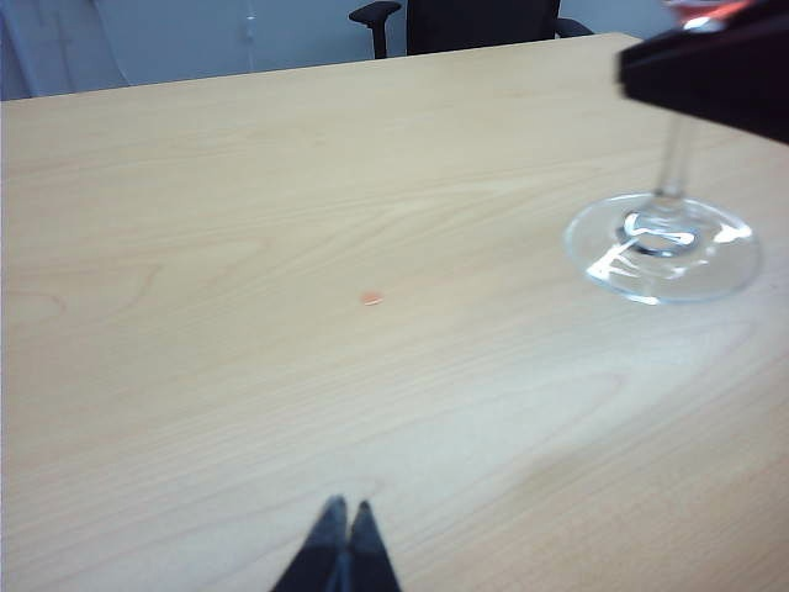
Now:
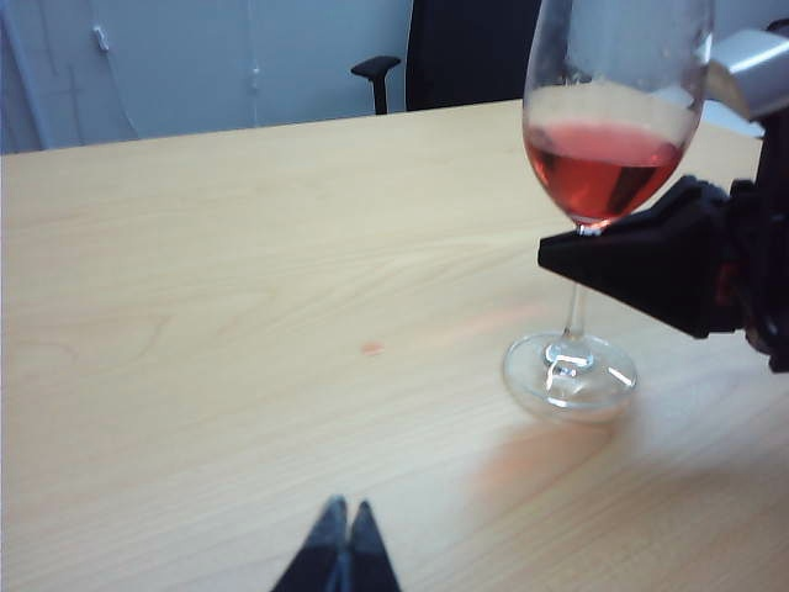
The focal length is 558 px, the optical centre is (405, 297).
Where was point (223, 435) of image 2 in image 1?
[219, 386]
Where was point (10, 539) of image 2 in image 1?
[0, 491]
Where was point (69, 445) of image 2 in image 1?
[60, 396]
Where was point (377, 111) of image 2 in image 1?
[377, 56]
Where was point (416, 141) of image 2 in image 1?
[417, 85]
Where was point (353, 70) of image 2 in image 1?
[351, 17]
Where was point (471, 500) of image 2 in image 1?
[475, 449]
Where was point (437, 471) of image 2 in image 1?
[439, 421]
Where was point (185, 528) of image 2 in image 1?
[180, 478]
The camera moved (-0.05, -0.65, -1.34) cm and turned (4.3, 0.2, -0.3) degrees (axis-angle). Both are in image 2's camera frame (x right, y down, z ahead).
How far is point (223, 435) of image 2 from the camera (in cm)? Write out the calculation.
Match in image 1: (219, 386)
Lens distortion: small
With the camera's turn undone = (219, 386) rotated by (-4.3, -0.2, 0.3) degrees = (213, 429)
Parallax in x = 213 - 223 = -10 px
Pixels from centre = 213 - 405 = -192 px
Depth = (focal length × move right - pixels from centre × move ahead) / parallax = (558 × (-0.05) - (-192) × (-1.34)) / (-10) = (-27.9 - 257.28) / (-10) = -285.18 / (-10) = 28.5 cm
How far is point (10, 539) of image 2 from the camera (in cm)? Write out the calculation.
Match in image 1: (0, 491)
Lens distortion: small
With the camera's turn undone = (0, 491) rotated by (-4.3, -0.2, 0.3) degrees = (-16, 538)
Parallax in x = -16 - 10 = -26 px
Pixels from centre = -16 - 405 = -421 px
Depth = (focal length × move right - pixels from centre × move ahead) / parallax = (558 × (-0.05) - (-421) × (-1.34)) / (-26) = (-27.9 - 564.14) / (-26) = -592.04 / (-26) = 22.8 cm
